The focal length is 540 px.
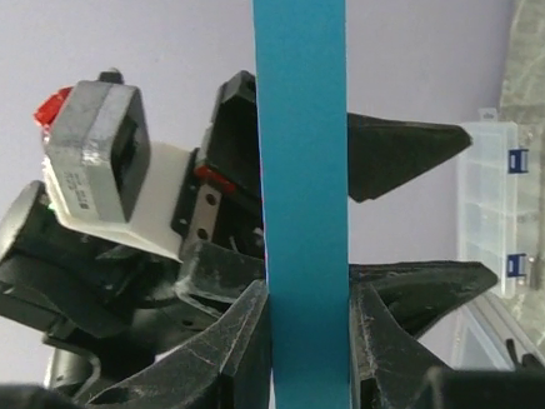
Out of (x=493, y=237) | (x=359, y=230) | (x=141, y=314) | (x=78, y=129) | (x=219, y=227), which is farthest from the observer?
(x=359, y=230)

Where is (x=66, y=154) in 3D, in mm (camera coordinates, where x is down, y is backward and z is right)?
(-17, -200, -71)

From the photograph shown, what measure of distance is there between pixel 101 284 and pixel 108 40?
425mm

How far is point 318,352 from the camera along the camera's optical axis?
0.439 ft

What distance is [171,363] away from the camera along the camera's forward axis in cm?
8.8

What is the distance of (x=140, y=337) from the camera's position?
31.0 centimetres

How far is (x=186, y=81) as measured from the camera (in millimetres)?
646

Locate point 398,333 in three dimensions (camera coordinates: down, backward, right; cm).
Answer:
(2.3, -9.6, 2.3)

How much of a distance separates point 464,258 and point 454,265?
0.516 meters

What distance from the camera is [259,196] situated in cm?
25.9

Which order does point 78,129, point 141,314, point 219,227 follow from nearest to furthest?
point 78,129 < point 219,227 < point 141,314

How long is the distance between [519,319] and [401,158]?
46.6cm

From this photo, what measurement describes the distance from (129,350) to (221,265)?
0.140m

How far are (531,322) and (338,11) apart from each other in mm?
606

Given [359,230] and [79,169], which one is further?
[359,230]

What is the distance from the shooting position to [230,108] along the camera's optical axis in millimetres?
271

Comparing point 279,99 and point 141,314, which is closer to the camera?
point 279,99

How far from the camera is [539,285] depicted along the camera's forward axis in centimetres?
59.2

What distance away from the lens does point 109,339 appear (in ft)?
1.025

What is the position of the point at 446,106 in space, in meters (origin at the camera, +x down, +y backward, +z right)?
(-0.125, -0.674, 0.223)

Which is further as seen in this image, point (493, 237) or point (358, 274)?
point (493, 237)

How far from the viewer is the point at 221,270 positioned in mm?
207
